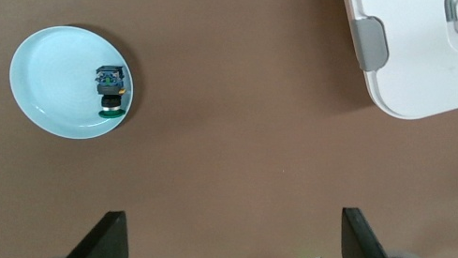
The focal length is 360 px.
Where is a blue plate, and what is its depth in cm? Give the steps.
Location: (55, 64)
Edges: (71, 26), (71, 138)
Size in pixels = 138 − 26 = 112 px
Real size ≈ 18.4 cm
Depth = focal length × real size ÷ size in pixels = 360 × 18.4 ÷ 112 = 59.1 cm
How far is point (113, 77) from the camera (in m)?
0.56
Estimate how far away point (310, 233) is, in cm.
69.6
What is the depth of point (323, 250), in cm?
71.1
